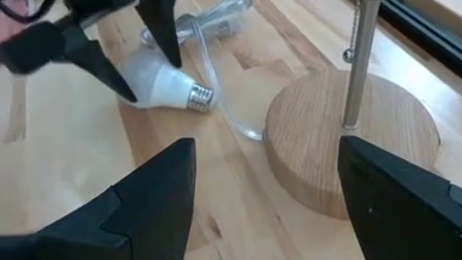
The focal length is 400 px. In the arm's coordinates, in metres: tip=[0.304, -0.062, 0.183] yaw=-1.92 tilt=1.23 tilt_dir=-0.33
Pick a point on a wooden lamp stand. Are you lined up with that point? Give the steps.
Wooden lamp stand: at (312, 135)
Going straight down, the gripper lands: below the picture
Gap right in the picture: about 0.034 m
Gap up in the picture: about 0.146 m
Picture right, in the arm's axes = (cos(yaw), sin(yaw)) = (cos(-1.92), sin(-1.92)) = (-0.342, -0.940)
Picture up, in the arm's axes = (-sin(yaw), cos(yaw)) = (0.940, -0.342)
Move = gap right * picture right + gap up * picture up = 0.034 * (-0.342, -0.940) + 0.146 * (0.940, -0.342) = (0.126, -0.082) m
New position = tip + move = (0.304, -0.062) + (0.126, -0.082) = (0.430, -0.144) m
Length of the move = sqrt(0.126^2 + (-0.082)^2) = 0.150 m
Lined up (within 0.02 m)? 0.150 >= 0.02, so no
